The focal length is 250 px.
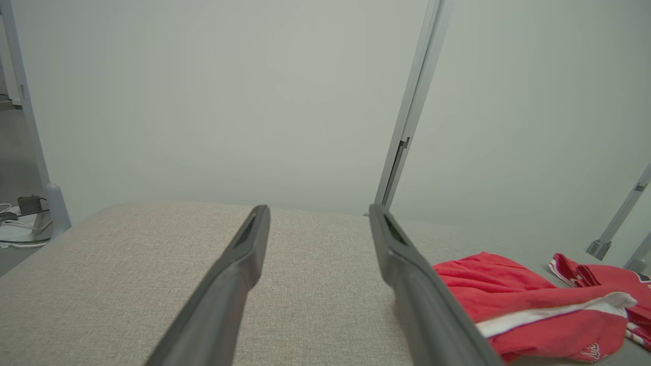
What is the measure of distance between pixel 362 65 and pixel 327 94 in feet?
0.383

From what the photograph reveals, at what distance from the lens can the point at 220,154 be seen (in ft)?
2.314

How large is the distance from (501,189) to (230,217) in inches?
35.38

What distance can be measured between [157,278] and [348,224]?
30.5 cm

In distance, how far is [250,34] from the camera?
598 mm

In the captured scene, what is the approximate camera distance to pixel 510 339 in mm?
229

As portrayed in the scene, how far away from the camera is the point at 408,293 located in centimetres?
6.8

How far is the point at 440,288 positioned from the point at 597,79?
1.116 meters

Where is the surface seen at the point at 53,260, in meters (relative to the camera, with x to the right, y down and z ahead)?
(-0.337, 0.085, 0.298)

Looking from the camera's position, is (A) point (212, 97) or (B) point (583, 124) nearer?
(A) point (212, 97)

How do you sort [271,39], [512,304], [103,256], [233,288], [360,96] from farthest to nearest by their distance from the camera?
[360,96]
[271,39]
[103,256]
[512,304]
[233,288]

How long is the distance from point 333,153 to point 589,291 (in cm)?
59.8

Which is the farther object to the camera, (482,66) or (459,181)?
(459,181)

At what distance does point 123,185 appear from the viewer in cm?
70.7

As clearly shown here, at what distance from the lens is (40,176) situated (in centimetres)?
66.7

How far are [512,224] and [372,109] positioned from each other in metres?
0.721

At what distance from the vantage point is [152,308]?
0.823ft

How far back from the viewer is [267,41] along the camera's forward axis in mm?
609

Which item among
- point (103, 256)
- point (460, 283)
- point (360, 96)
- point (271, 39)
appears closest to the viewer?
point (460, 283)

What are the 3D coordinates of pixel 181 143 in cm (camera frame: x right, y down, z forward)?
(-38.7, -13.4, 68.0)

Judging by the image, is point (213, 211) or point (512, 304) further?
point (213, 211)

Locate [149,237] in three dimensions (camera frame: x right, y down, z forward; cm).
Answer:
(-25.2, 6.5, 35.8)

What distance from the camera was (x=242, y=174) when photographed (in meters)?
0.737
